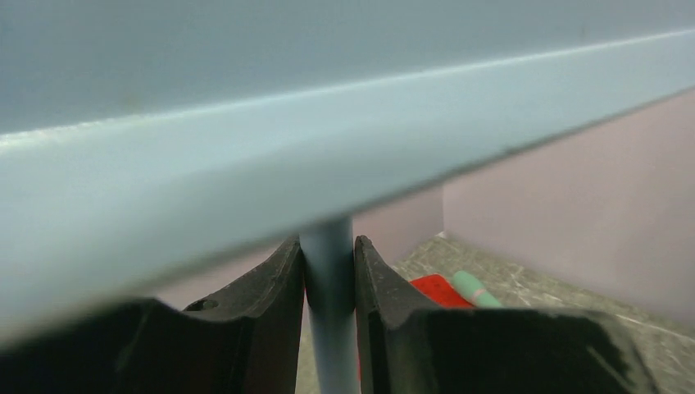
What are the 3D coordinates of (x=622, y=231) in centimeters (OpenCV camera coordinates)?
(47.7, 5.5, 60.5)

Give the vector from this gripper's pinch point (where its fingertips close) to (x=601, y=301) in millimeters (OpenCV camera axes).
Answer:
(455, 163, 467)

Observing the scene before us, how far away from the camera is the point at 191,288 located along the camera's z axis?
49.6cm

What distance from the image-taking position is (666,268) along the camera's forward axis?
577 mm

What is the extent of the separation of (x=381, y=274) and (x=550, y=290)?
690 mm

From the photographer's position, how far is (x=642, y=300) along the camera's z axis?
617mm

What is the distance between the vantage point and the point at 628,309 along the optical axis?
59.5cm

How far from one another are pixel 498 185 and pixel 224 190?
74.8 cm

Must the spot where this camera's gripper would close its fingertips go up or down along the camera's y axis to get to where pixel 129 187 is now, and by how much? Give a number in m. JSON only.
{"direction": "up", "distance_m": 0.020}

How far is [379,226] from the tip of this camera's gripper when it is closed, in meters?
0.594

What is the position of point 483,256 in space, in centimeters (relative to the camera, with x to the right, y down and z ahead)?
(30.2, 12.6, 78.0)

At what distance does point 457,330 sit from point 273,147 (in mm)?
79

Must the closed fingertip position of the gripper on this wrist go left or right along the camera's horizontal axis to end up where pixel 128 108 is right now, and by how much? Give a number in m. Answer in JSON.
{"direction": "left", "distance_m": 0.048}

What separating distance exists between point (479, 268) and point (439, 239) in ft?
0.457

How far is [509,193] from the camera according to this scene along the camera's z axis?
73.9cm

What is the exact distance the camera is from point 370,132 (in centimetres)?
11.1

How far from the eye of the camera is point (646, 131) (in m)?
0.536

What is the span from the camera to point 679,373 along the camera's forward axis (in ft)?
1.586

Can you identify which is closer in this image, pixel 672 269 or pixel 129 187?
pixel 129 187

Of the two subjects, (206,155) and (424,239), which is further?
(424,239)

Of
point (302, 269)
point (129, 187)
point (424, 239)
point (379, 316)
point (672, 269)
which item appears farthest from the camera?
point (424, 239)

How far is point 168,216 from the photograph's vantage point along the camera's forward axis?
91mm

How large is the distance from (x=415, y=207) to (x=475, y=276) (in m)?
0.196

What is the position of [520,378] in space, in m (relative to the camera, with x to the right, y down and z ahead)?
(0.015, 0.016, 0.031)

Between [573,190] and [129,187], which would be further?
[573,190]

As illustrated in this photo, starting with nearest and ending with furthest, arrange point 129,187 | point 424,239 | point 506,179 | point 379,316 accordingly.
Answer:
point 379,316 < point 129,187 < point 506,179 < point 424,239

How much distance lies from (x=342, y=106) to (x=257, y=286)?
0.058 meters
